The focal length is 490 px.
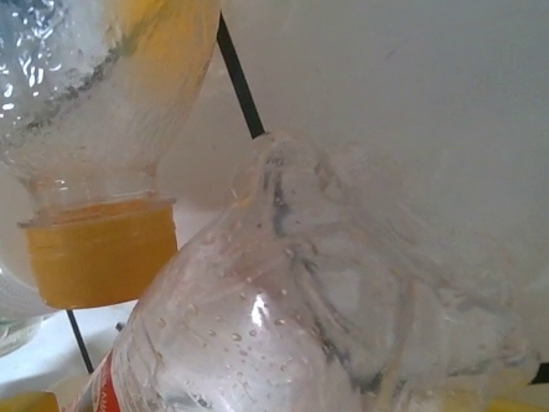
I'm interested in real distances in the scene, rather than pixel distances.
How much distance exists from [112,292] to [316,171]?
0.046 meters

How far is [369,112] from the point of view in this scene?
0.332 feet

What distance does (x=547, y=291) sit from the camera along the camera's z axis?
9.0cm

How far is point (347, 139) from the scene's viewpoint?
0.105 metres

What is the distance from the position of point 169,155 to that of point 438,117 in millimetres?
70

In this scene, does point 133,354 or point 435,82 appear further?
point 435,82

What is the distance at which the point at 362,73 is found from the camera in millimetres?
101

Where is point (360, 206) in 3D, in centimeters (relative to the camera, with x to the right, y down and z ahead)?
(1.6, 0.0, 9.6)

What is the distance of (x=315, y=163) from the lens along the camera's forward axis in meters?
0.103

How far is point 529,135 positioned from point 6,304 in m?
0.116

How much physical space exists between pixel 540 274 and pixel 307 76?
0.059 m

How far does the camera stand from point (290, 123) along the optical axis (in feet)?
0.364

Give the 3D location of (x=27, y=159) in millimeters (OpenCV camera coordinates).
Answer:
(-44, -8, 84)

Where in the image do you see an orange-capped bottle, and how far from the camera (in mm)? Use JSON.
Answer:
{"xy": [102, 247], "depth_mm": 84}

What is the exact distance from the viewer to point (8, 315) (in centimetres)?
11.8

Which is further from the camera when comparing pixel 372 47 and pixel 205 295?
pixel 372 47

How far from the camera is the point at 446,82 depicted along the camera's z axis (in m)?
0.093

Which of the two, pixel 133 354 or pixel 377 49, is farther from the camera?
pixel 377 49
